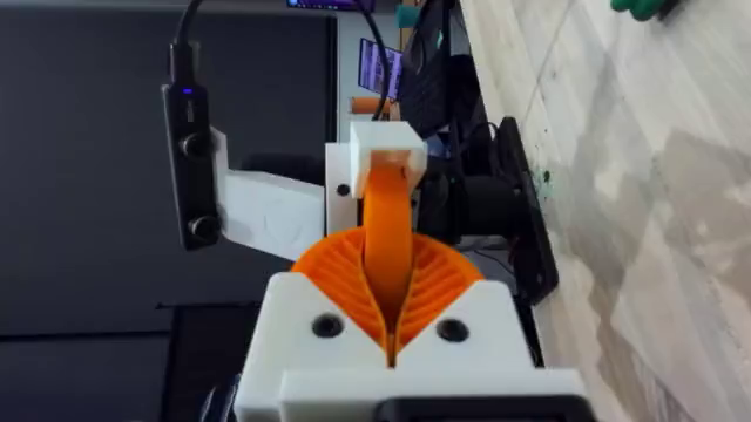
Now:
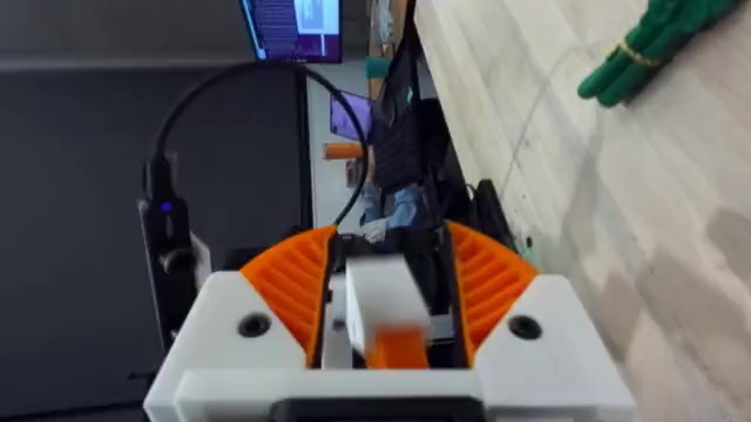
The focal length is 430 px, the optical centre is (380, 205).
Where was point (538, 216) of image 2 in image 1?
[557, 148]
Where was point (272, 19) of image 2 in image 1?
out of view
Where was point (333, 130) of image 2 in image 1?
[361, 83]
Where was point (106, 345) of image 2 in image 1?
[135, 277]
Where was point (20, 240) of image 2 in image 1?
[57, 174]
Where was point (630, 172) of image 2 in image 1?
[656, 90]
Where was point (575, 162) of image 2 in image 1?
[601, 86]
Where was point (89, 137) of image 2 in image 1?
[122, 78]
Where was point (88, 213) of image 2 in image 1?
[120, 152]
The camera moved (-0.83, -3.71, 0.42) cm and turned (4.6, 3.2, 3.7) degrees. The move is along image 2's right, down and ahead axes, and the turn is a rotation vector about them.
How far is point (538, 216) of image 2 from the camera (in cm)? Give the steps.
Match in image 1: (557, 148)
Lens distortion: small
Without the rotation = (557, 148) rotated by (-4.6, -3.2, -3.7) degrees = (525, 173)
Parallax in y = 173 − 216 = -43 px
Pixels from centre = 173 − 205 = -32 px
Depth = (focal length × move down − pixels from centre × move ahead) / parallax = (430 × (-3.71) − (-32) × 0.42) / (-43) = (-1595.3 − (-13.44)) / (-43) = -1581.86 / (-43) = 36.8 cm
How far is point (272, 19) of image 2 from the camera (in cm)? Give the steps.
Match in image 1: out of view, so can't triangulate
Depth by eye ≈ 125.7 cm
